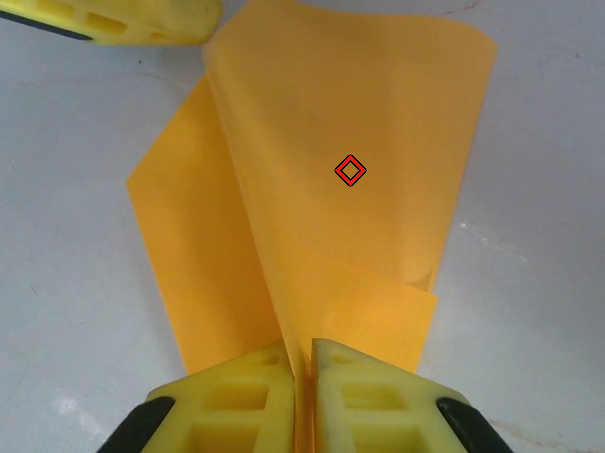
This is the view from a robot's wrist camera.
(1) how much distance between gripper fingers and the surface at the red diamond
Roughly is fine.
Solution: 6 cm
